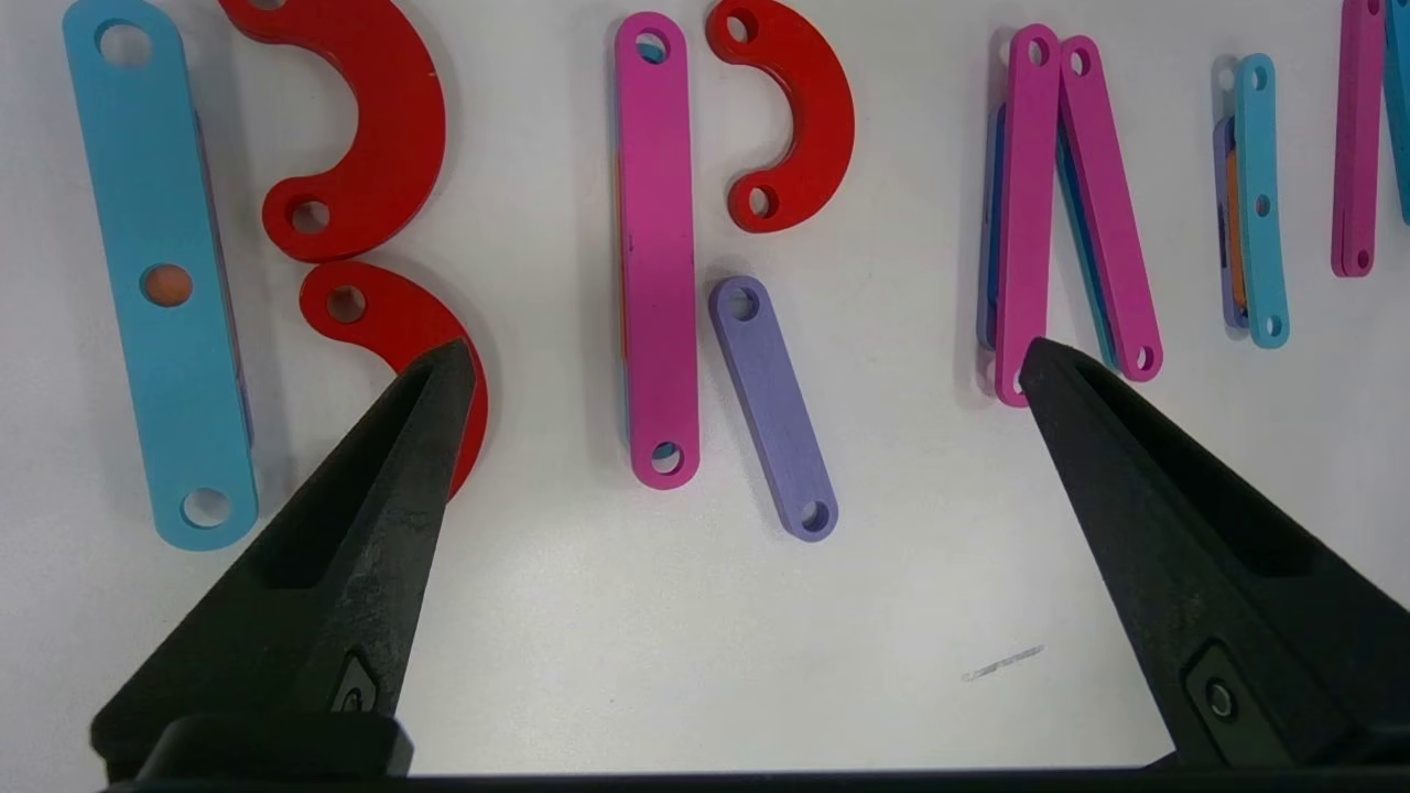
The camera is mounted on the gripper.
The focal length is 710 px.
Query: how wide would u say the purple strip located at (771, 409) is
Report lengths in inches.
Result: Roughly 0.8 in
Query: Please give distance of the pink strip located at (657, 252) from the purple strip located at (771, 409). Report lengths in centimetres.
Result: Roughly 5.9 cm
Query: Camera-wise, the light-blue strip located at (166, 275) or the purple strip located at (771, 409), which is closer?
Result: The light-blue strip
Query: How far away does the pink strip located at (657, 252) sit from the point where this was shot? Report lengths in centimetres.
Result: Roughly 19.7 cm
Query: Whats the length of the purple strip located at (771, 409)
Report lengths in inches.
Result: Roughly 3.5 in
